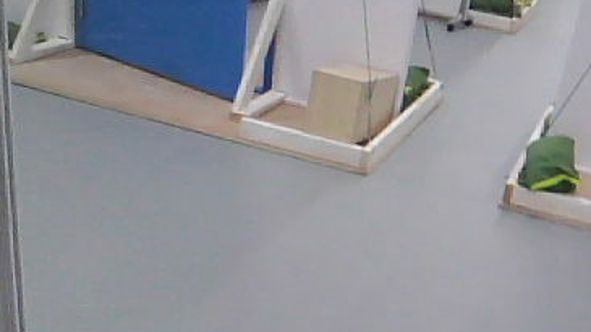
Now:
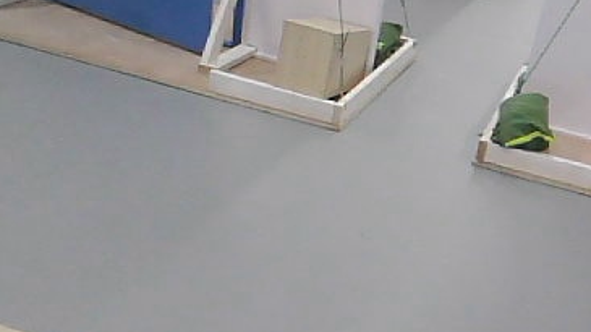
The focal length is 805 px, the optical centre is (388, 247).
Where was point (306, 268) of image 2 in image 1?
[334, 316]
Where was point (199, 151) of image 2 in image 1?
[231, 198]
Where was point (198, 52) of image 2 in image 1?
[230, 99]
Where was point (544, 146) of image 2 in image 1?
[571, 188]
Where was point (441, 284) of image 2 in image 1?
[467, 331]
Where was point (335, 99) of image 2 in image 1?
[363, 144]
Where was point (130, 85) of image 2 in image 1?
[164, 132]
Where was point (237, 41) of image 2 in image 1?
[267, 87]
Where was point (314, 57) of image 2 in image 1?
[342, 104]
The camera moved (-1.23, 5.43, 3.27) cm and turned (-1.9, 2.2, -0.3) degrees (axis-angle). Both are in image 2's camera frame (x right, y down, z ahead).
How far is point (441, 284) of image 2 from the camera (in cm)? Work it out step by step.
Match in image 1: (467, 331)
Lens distortion: small
Without the rotation = (467, 331) rotated by (1.9, -2.2, 0.3) degrees = (435, 304)
Parallax in y = 304 - 284 = 20 px
Pixels from centre = 304 - 247 = 57 px
Depth = (focal length · move down - pixels from centre · move ahead) / parallax = (805 · 5.43 - 57 · 3.27) / 20 = (4371.15 - 186.39) / 20 = 4184.76 / 20 = 209.2 cm
